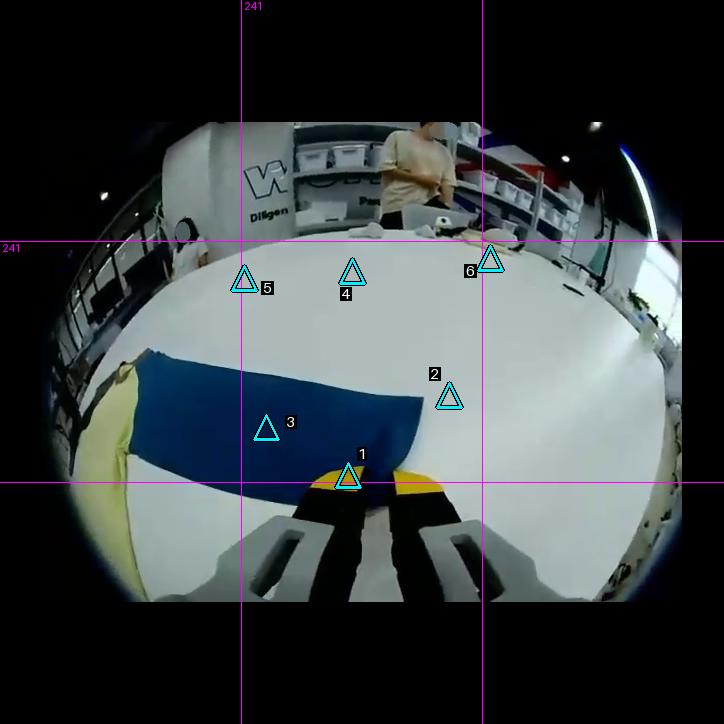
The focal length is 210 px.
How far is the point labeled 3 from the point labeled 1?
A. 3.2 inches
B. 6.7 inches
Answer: A.
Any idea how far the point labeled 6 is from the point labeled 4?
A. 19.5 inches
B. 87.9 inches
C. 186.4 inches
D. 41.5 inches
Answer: A.
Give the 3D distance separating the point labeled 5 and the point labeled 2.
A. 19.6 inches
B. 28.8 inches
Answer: A.
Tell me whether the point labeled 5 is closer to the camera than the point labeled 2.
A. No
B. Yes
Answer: A.
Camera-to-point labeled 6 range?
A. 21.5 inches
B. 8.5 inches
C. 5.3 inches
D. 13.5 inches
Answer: A.
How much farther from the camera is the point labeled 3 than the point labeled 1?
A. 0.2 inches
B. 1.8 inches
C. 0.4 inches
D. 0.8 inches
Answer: B.
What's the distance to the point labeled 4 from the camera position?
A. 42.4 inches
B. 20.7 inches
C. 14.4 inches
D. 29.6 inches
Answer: C.
